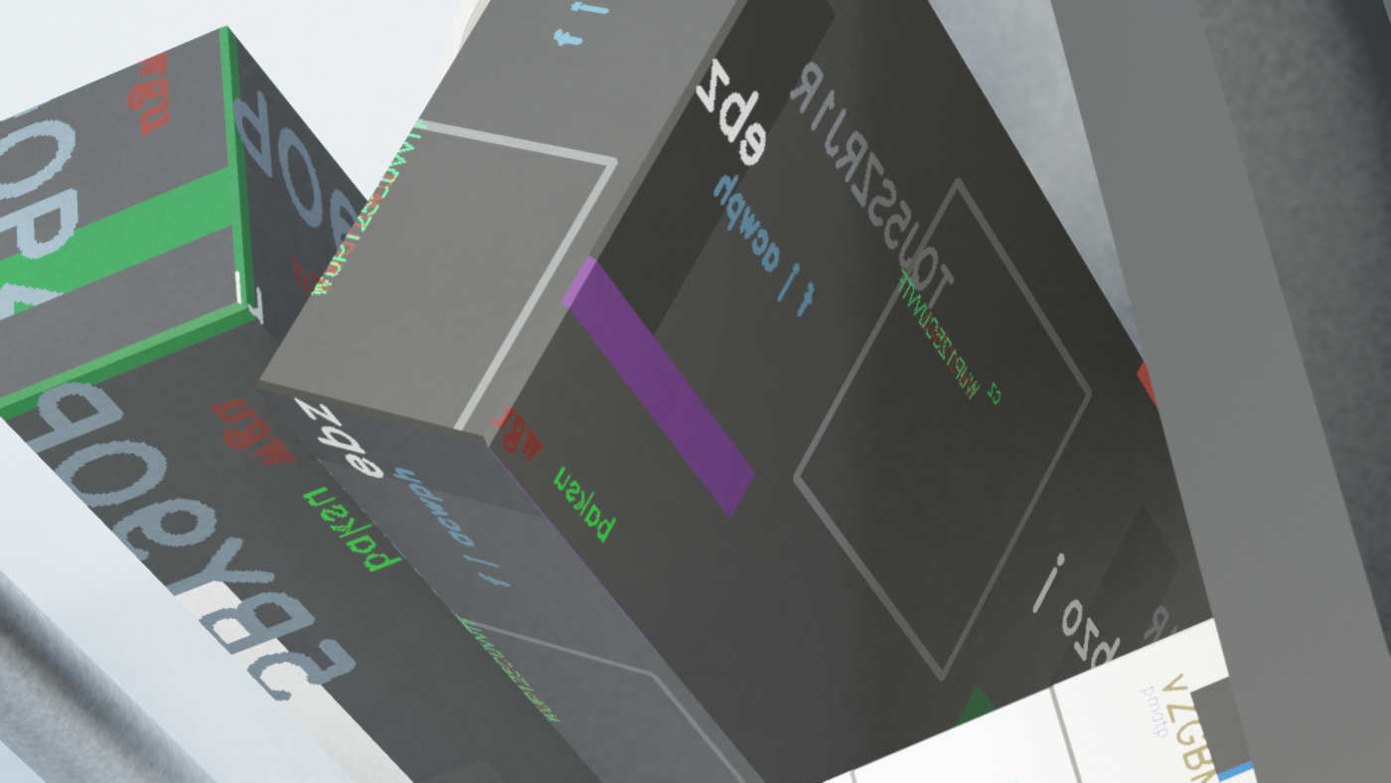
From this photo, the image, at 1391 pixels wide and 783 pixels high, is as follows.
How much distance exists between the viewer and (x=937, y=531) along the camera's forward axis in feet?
1.816

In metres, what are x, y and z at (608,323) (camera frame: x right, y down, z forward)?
(-0.010, -0.008, 0.489)

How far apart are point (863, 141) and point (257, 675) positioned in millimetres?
109

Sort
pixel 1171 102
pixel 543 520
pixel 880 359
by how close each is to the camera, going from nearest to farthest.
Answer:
pixel 1171 102
pixel 543 520
pixel 880 359

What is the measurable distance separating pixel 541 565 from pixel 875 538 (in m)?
0.058

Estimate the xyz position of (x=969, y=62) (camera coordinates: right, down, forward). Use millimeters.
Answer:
(47, -57, 727)

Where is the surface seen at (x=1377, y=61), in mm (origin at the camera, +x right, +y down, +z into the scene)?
(101, -49, 623)

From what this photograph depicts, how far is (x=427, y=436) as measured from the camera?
18.99 inches

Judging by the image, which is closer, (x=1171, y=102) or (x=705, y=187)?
(x=1171, y=102)

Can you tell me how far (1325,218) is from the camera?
0.452 m

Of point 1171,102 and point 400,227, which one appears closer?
point 1171,102

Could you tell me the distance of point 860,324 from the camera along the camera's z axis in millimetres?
530

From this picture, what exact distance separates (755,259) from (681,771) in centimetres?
7.5

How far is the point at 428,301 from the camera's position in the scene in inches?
19.35

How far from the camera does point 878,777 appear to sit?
455 millimetres

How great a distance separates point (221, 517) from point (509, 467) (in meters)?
0.063

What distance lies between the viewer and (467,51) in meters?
0.513

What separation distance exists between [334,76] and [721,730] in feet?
0.978

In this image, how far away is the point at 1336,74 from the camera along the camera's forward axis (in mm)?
541

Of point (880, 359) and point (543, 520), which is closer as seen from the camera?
point (543, 520)

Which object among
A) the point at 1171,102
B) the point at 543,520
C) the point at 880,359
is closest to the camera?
the point at 1171,102

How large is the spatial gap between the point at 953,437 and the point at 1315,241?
0.126 metres

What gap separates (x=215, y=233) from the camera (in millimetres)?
508
